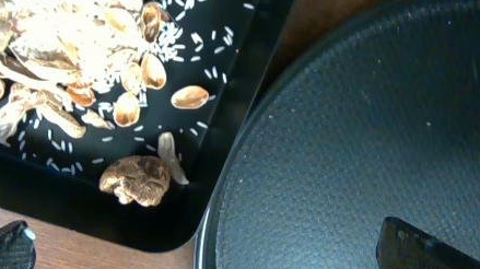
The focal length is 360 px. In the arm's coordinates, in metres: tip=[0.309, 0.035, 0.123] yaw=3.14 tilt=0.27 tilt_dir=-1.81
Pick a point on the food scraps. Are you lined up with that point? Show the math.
Food scraps: at (66, 25)
Spot straight below the gripper: (194, 128)
Error right in the picture ≈ -0.070 m
Error up in the picture ≈ 0.060 m
Picture right, in the arm's axes = (cos(yaw), sin(yaw)) = (cos(3.14), sin(3.14)) = (-1.000, 0.002)
Picture up, in the arm's axes = (-sin(yaw), cos(yaw)) = (-0.002, -1.000)
Move = error right × picture right + error up × picture up = -0.070 × (-1.000, 0.002) + 0.060 × (-0.002, -1.000) = (0.070, -0.060) m
New position = tip + move = (0.309, 0.035) + (0.070, -0.060) = (0.379, -0.025) m
Distance to move = √(0.070² + (-0.060)²) = 0.092 m
Lined up (within 0.02 m)? 0.092 ≥ 0.02, so no
